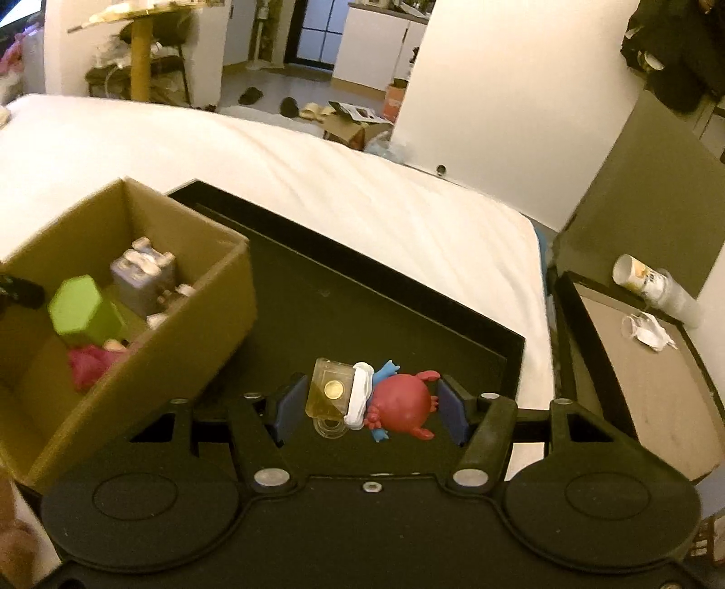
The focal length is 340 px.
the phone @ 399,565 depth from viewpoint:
Not in frame
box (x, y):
209,313
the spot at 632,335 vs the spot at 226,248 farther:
The spot at 632,335
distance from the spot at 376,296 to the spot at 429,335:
2.4 inches
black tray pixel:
363,290
